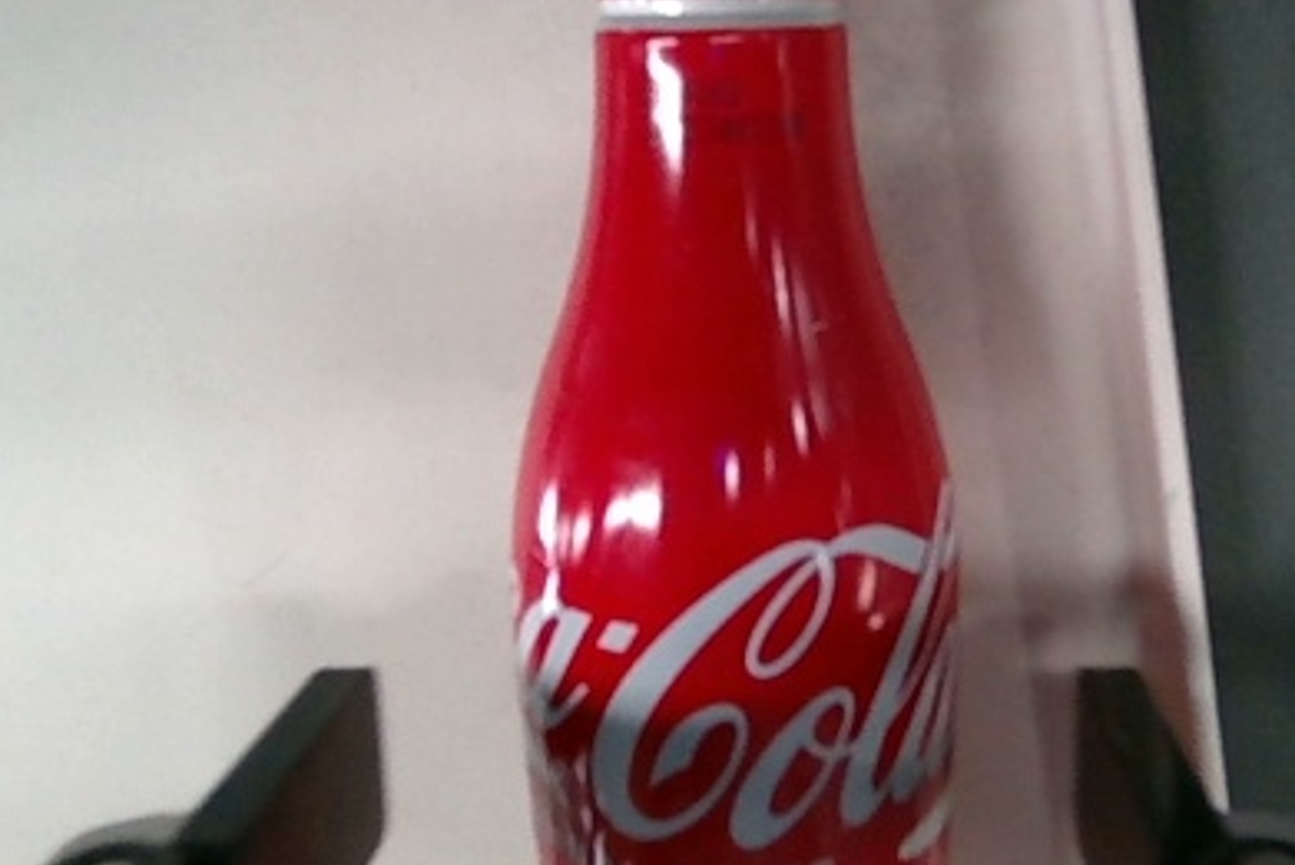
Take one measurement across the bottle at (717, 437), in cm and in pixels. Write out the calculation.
Physical size: about 4.7 cm
Edge pixels: (528, 437), (935, 437)
Size in pixels = 935 - 528 = 407 px
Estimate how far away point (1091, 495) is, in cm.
17.8
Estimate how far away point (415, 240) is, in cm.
19.9
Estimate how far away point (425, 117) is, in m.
0.195
